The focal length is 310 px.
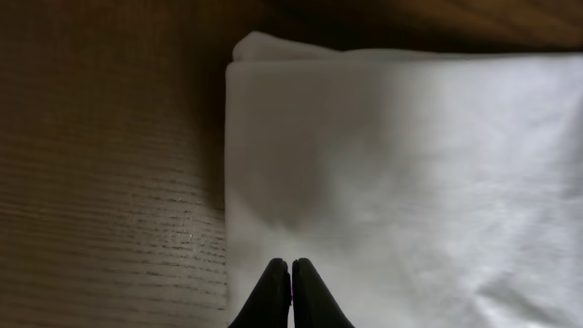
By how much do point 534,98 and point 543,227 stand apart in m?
0.069

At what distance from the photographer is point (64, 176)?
135 mm

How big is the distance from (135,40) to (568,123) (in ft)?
0.667

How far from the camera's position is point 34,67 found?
0.127 m

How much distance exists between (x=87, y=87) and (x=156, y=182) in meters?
0.050

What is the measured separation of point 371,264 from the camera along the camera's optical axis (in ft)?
0.462

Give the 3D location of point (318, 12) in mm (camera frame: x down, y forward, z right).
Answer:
(-69, 139, 12)

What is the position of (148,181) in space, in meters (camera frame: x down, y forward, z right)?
(0.008, 0.141, -0.066)

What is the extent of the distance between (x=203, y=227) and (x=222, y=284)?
32 mm

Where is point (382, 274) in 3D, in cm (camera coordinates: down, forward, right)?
(5.2, 14.2, 4.3)

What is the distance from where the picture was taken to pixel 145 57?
0.433ft

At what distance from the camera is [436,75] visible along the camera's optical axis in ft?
0.478

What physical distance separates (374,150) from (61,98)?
0.139m

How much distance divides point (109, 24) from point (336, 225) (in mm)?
130

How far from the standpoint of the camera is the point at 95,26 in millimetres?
127

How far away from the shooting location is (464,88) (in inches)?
5.73

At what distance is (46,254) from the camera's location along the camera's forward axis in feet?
0.460

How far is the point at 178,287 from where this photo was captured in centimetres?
15.2
